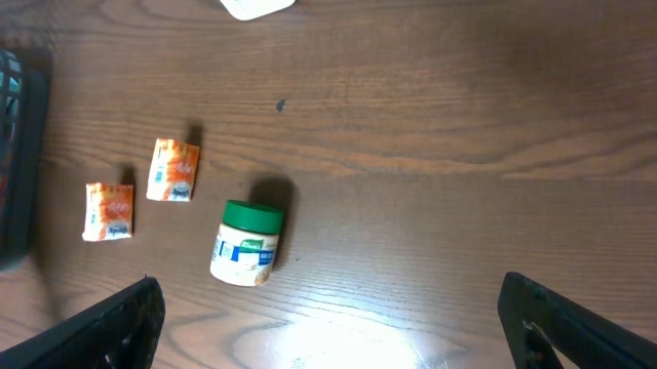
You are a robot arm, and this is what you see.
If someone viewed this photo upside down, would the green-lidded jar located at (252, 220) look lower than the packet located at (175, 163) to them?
no
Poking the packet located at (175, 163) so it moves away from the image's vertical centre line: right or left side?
right
